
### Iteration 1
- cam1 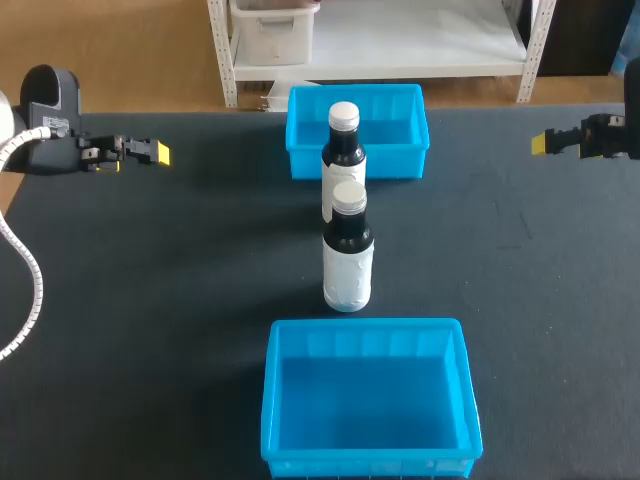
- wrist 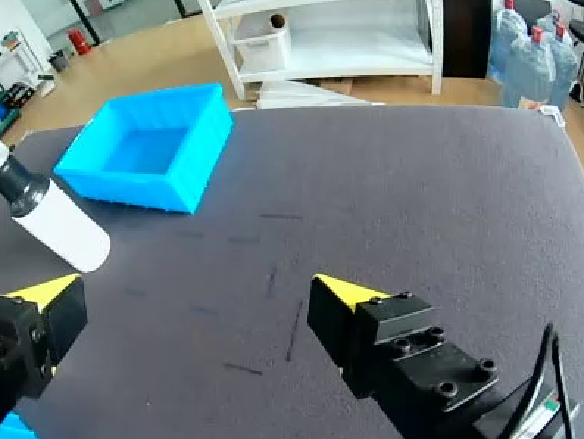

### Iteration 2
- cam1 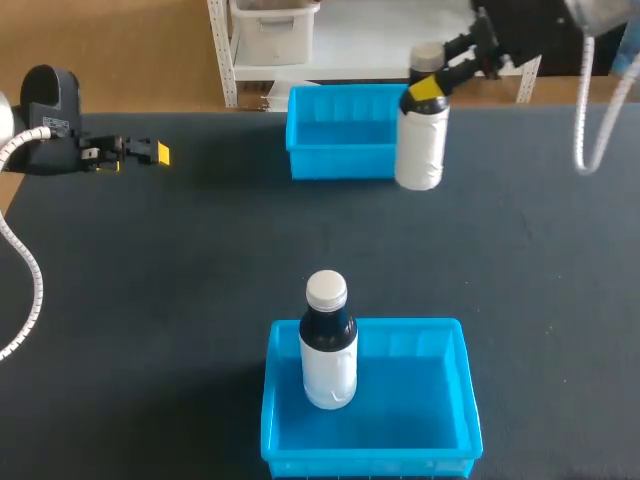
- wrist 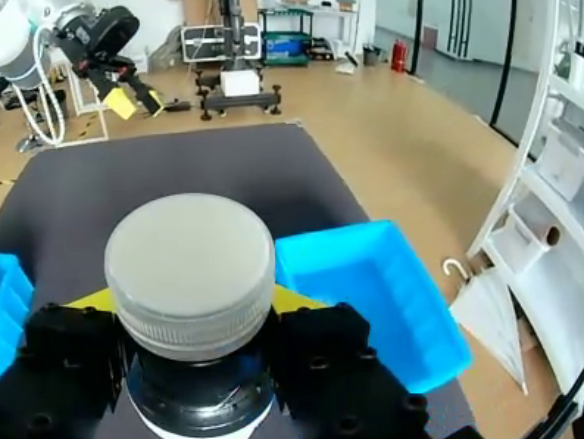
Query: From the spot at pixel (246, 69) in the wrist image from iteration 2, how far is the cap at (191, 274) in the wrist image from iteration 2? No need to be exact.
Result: 109 in
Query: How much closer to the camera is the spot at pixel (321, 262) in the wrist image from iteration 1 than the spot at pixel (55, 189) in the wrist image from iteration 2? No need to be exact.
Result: 7 in
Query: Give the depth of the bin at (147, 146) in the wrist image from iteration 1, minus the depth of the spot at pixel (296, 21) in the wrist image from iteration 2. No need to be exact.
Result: -134 in
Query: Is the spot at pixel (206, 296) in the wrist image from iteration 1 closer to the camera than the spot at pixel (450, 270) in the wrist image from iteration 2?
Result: Yes
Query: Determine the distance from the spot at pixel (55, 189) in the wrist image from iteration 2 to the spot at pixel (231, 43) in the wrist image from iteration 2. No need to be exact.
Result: 92 in
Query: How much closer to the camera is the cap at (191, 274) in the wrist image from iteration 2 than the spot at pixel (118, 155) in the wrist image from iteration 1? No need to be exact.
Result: 15 in
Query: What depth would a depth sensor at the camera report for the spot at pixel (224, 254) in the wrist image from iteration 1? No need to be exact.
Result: 13 in
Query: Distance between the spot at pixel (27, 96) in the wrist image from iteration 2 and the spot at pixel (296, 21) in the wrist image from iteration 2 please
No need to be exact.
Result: 144 in
